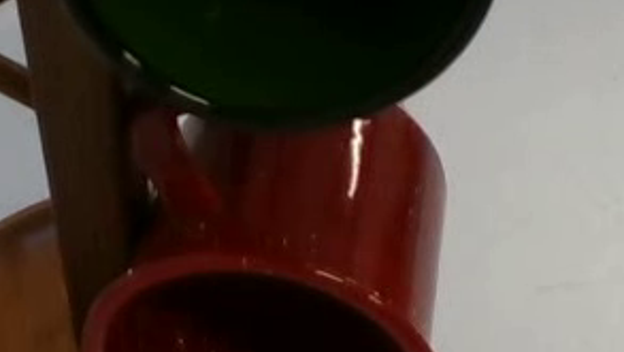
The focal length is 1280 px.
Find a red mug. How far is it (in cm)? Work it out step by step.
Pixel: (309, 280)
Opposite edges: (94, 302), (433, 302)
Size in the image = 433 − 94 = 339 px
Actual size ≈ 9.0 cm
Distance = focal length × actual size ÷ size in the image = 1280 × 9.0 ÷ 339 = 34.0 cm
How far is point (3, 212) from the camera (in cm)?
50.6
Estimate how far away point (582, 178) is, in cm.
51.4
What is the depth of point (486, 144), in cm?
52.7
